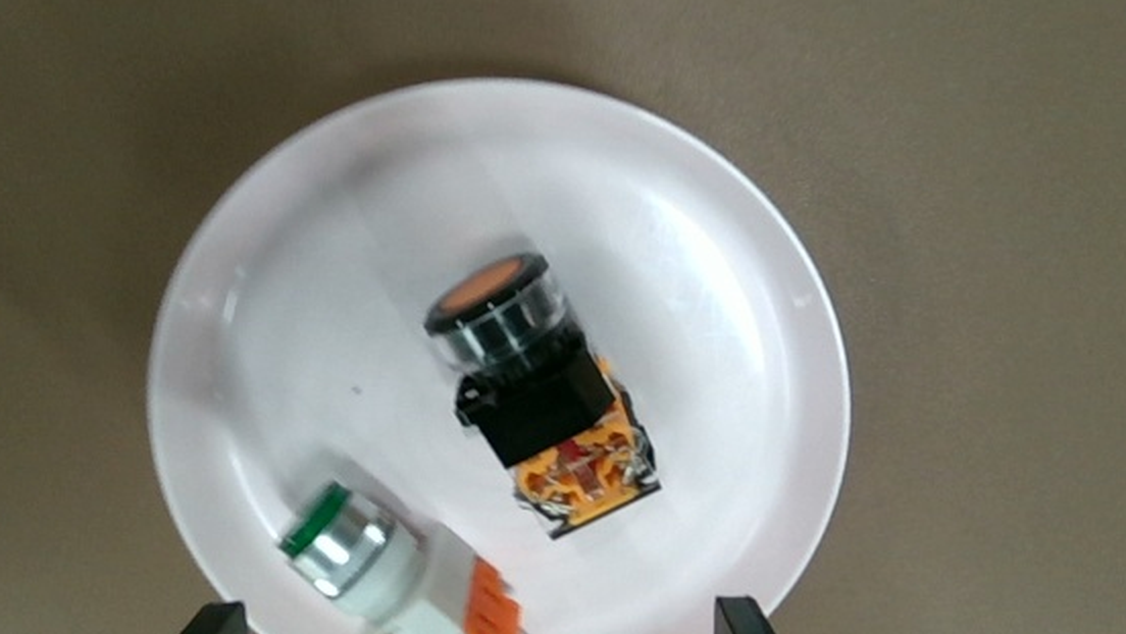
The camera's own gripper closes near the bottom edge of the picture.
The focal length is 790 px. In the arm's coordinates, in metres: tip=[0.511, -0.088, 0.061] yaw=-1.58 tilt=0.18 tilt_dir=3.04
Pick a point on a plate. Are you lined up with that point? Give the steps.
Plate: at (690, 241)
Going straight down, the gripper lands at: (496, 463)
Error right in the picture ≈ 0.051 m
Error up in the picture ≈ 0.065 m
Picture right, in the arm's axes = (cos(yaw), sin(yaw)) = (cos(-1.58), sin(-1.58)) = (-0.009, -1.000)
Picture up, in the arm's axes = (-sin(yaw), cos(yaw)) = (1.000, -0.009)
Move = error right * picture right + error up * picture up = 0.051 * (-0.009, -1.000) + 0.065 * (1.000, -0.009) = (0.065, -0.052) m
New position = tip + move = (0.511, -0.088) + (0.065, -0.052) = (0.576, -0.140) m
Distance to move = sqrt(0.065^2 + (-0.052)^2) = 0.083 m
Lined up (within 0.02 m)? 0.083 >= 0.02, so no
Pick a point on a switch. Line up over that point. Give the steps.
Switch: at (539, 384)
Going straight down, the gripper lands at: (496, 463)
Error right in the picture ≈ 0.013 m
Error up in the picture ≈ 0.036 m
Picture right, in the arm's axes = (cos(yaw), sin(yaw)) = (cos(-1.58), sin(-1.58)) = (-0.009, -1.000)
Picture up, in the arm's axes = (-sin(yaw), cos(yaw)) = (1.000, -0.009)
Move = error right * picture right + error up * picture up = 0.013 * (-0.009, -1.000) + 0.036 * (1.000, -0.009) = (0.036, -0.013) m
New position = tip + move = (0.511, -0.088) + (0.036, -0.013) = (0.547, -0.101) m
Distance to move = sqrt(0.036^2 + (-0.013)^2) = 0.038 m
Lined up before the move (within 0.02 m)? 0.038 >= 0.02, so no
